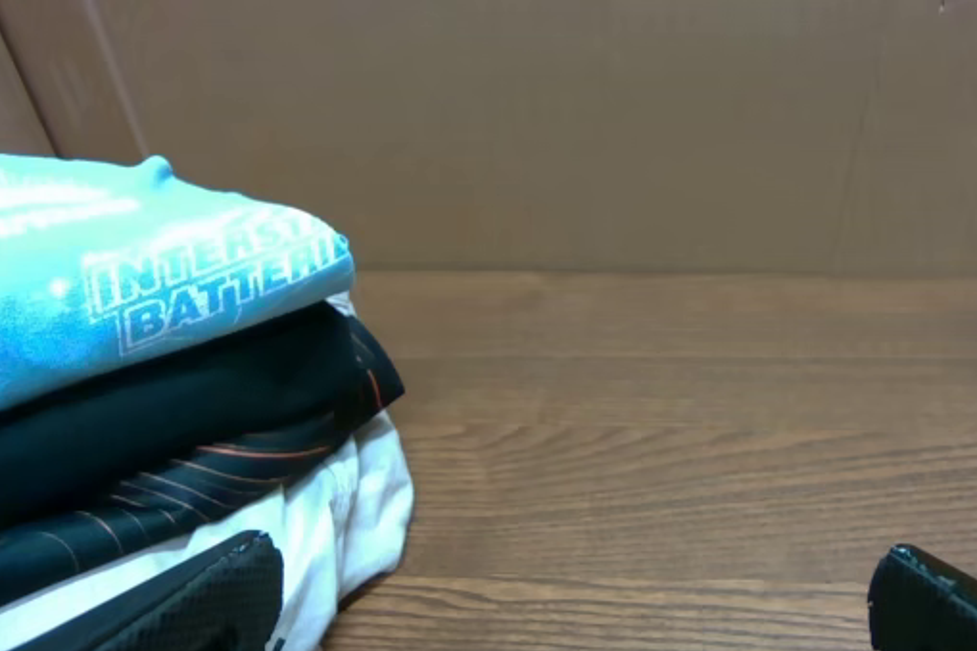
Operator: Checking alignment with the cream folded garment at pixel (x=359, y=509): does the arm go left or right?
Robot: left
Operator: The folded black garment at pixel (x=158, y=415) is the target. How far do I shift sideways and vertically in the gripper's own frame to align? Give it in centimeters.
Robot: left: 16.0, down: 5.4
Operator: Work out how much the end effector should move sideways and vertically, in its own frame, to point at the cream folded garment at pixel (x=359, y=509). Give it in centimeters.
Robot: left: 10.8, down: 13.4
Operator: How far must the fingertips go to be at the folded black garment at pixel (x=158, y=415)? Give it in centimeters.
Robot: 21.1
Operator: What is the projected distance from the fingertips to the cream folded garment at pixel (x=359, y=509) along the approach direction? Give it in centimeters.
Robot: 16.8
